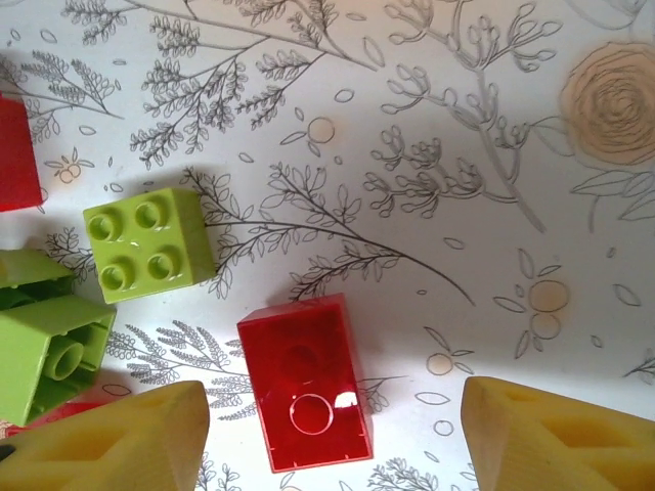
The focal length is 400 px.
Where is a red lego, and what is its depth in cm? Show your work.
Pixel: (297, 343)
Endpoints: (254, 395), (354, 376)
Apparent span = √((354 − 254)² + (395 − 376)²) = 102 px
True span ≈ 3.1 cm
Depth = focal length × true span / apparent span = 400 × 3.1 / 102 = 12.2 cm
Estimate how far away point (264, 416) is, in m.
0.12
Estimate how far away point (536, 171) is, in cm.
13.0
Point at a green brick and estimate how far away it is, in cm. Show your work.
Pixel: (150, 248)
Endpoints: (94, 257), (204, 230)
Apparent span = √((204 − 94)² + (257 − 230)²) = 113 px
True span ≈ 3.5 cm
Depth = focal length × true span / apparent span = 400 × 3.5 / 113 = 12.4 cm
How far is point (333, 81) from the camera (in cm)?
13.5
